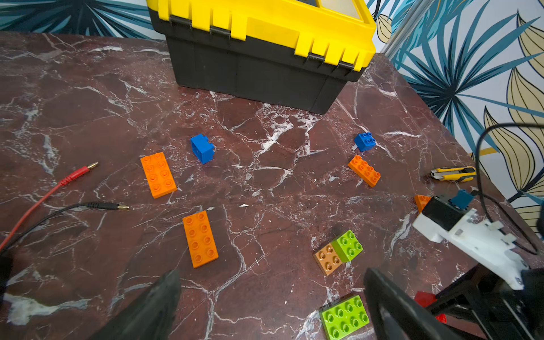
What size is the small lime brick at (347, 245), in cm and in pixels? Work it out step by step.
Physical size ~ 3.7 cm
Edge pixels: (337, 253), (357, 240)
Size in the image = sqrt((357 - 337)**2 + (253 - 240)**2) = 24 px
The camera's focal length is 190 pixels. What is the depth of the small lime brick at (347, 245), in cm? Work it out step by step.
Depth = focal length * physical size / size in the image = 190 * 3.7 / 24 = 29.3 cm
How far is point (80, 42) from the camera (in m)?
0.376
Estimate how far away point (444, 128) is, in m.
0.562
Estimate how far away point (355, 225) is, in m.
0.335
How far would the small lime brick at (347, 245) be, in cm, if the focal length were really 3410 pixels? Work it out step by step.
Depth = focal length * physical size / size in the image = 3410 * 3.7 / 24 = 525.7 cm
